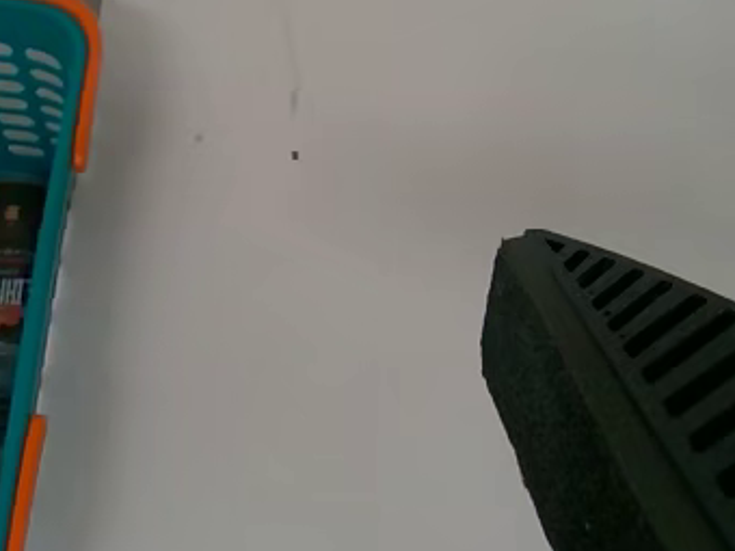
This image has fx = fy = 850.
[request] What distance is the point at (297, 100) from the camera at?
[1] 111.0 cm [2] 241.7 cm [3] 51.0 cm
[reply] [3]
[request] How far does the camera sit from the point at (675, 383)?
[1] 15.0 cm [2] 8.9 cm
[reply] [2]
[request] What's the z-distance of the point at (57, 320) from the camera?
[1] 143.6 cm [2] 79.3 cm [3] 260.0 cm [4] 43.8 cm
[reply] [4]
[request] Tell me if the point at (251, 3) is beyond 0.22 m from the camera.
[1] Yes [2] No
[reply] [1]
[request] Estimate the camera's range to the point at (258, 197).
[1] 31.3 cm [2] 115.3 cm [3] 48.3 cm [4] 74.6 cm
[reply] [3]
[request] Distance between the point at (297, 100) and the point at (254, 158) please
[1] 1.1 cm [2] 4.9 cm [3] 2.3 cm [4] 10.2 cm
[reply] [2]
